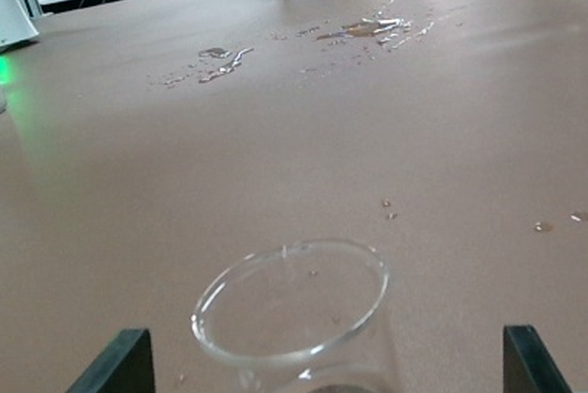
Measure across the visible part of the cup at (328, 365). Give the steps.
Real size ≈ 5.9 cm
Edges: (227, 379), (394, 357)
Apparent size = √((394 − 227)² + (379 − 357)²) = 168 px
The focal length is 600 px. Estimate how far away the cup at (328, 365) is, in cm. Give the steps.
Depth = focal length × real size / apparent size = 600 × 5.9 / 168 = 21.1 cm
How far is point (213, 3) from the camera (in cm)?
126.2
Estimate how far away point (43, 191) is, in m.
0.41
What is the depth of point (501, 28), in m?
0.61
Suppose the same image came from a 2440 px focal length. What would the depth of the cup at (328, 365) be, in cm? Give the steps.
Depth = focal length × real size / apparent size = 2440 × 5.9 / 168 = 85.7 cm
